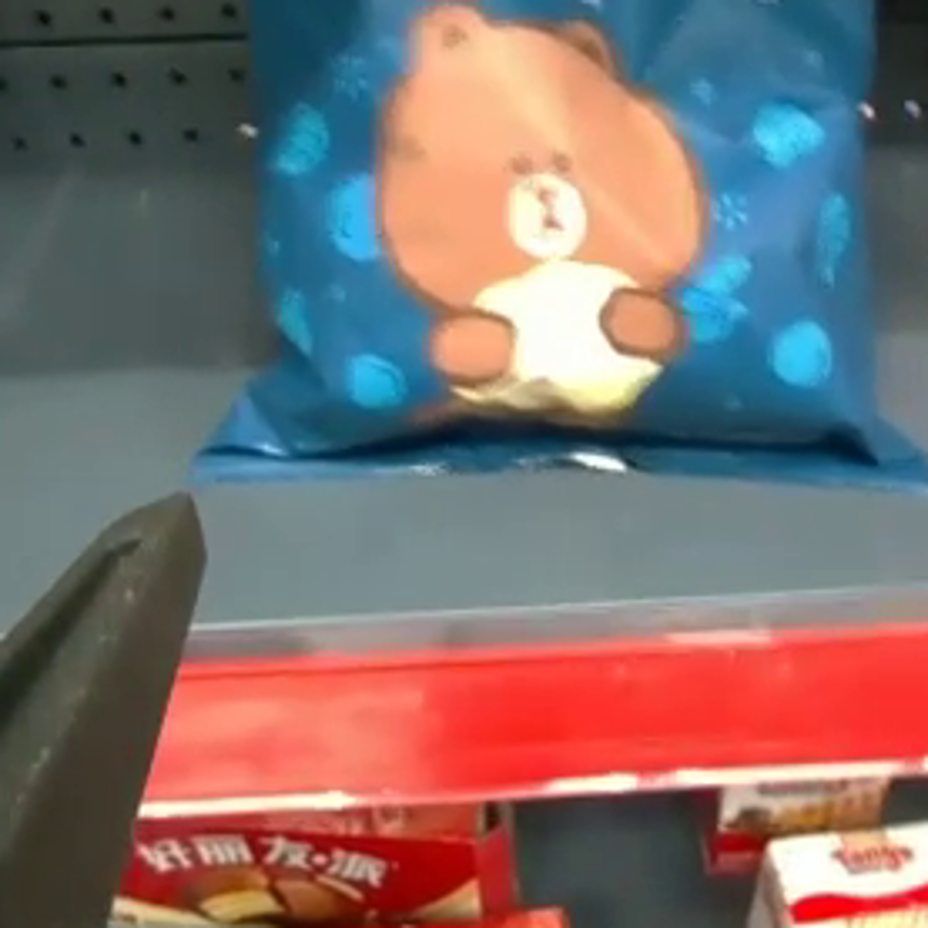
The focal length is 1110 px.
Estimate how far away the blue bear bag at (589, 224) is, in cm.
28.7
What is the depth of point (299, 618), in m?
0.268
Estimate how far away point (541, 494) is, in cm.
30.2
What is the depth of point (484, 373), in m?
0.275
